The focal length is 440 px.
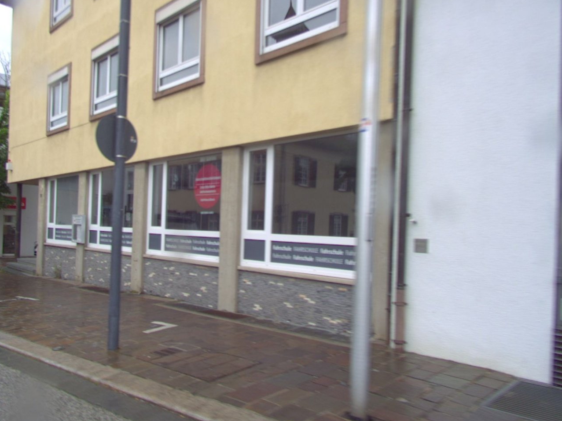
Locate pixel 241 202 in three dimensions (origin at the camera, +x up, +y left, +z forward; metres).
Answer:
(0.14, 0.70, 7.78)

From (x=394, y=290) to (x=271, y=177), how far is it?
8.92ft

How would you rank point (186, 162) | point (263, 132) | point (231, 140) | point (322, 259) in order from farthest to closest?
1. point (186, 162)
2. point (231, 140)
3. point (263, 132)
4. point (322, 259)

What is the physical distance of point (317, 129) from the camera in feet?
21.5

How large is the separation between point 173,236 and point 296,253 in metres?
3.30

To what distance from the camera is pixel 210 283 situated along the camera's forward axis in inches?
321

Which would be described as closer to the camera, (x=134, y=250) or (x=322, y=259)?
(x=322, y=259)

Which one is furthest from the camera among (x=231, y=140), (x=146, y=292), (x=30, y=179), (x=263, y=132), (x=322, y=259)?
(x=30, y=179)

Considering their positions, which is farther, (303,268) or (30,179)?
(30,179)

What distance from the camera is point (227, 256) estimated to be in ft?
25.6

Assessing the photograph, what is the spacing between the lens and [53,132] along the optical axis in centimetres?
1298

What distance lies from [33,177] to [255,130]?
34.3 ft

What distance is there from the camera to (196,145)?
838cm

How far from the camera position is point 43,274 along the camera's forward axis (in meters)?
13.5

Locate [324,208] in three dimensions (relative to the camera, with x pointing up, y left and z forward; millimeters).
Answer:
(37, -1364, 14301)

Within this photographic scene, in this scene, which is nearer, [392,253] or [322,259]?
[392,253]

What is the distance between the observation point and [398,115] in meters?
5.65

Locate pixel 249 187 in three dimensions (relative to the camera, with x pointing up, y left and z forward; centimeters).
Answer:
(40, 56, 780)

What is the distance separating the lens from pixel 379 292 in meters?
5.91

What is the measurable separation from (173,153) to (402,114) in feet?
16.2

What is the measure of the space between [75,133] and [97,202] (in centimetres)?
224

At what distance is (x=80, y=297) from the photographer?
38.3 ft

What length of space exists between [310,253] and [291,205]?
8.40 meters
